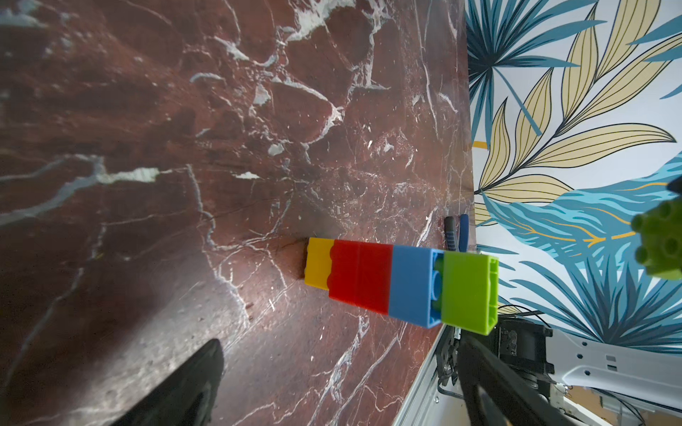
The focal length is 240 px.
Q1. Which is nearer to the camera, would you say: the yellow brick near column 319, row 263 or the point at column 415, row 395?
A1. The yellow brick near column 319, row 263 is closest.

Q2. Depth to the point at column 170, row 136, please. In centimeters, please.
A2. Roughly 11.5 centimeters from the viewpoint.

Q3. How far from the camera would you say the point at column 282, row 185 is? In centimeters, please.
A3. Roughly 16.5 centimeters.

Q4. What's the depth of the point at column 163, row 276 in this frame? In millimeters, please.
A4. 113 millimeters or so.

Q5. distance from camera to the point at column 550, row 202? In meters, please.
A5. Around 0.589 meters.

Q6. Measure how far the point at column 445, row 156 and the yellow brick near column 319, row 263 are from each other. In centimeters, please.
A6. Roughly 37.9 centimeters in a straight line.

